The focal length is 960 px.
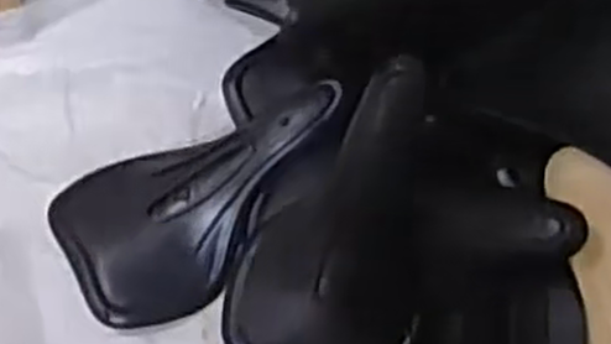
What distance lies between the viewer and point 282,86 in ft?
2.136

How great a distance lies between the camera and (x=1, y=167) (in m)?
0.691

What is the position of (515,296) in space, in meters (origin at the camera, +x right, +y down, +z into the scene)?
(0.117, 0.071, 0.566)

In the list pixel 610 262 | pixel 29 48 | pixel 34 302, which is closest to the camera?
pixel 610 262

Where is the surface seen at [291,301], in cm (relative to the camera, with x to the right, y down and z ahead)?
(-0.9, 8.0, 59.6)

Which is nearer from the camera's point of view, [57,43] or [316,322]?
[316,322]

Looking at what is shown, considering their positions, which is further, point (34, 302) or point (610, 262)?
point (34, 302)

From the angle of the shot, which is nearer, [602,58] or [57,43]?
[602,58]

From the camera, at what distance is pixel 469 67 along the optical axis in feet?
1.947

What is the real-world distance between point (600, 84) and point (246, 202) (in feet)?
0.740

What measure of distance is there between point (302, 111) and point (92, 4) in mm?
216

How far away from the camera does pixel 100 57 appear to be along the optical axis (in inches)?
28.55

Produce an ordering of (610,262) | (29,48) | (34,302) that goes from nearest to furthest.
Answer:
(610,262) < (34,302) < (29,48)

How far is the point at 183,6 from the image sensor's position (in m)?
0.732

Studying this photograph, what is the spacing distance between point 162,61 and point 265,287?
0.211 metres

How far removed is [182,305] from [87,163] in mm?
140

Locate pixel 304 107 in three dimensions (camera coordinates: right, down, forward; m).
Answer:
(-0.001, -0.042, 0.632)

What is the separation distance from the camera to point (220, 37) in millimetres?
722

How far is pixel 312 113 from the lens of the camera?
2.067 feet

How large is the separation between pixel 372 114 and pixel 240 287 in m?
0.150

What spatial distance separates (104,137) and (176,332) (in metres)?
0.166

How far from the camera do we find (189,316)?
2.068ft

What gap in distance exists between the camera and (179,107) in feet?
2.326
